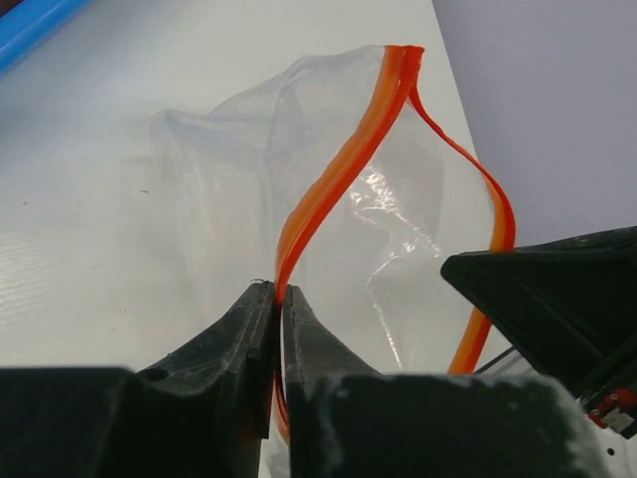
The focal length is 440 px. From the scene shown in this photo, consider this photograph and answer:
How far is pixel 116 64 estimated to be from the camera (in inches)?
14.75

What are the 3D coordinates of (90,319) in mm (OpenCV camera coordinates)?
(-172, 60, 318)

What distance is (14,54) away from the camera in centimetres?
21.3

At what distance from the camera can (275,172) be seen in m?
0.46

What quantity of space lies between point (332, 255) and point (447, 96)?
1.328 feet

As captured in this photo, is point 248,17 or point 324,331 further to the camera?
point 248,17

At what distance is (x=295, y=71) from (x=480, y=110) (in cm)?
40.7

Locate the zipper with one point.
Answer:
(343,167)

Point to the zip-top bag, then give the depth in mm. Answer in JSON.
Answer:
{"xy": [242, 147], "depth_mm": 445}

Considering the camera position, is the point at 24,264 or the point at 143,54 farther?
the point at 143,54

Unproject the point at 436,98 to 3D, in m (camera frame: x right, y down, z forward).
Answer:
(0.191, -0.228, 0.721)

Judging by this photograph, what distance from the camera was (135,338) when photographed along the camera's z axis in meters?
0.34

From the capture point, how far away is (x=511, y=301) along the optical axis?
20.1 cm

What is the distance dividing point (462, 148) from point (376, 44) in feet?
0.69

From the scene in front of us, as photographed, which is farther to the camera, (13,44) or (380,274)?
(380,274)

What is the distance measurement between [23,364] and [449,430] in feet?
1.11

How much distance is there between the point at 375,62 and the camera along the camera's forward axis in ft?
2.03

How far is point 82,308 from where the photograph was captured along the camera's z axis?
31.6cm

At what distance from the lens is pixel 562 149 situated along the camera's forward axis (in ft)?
2.32
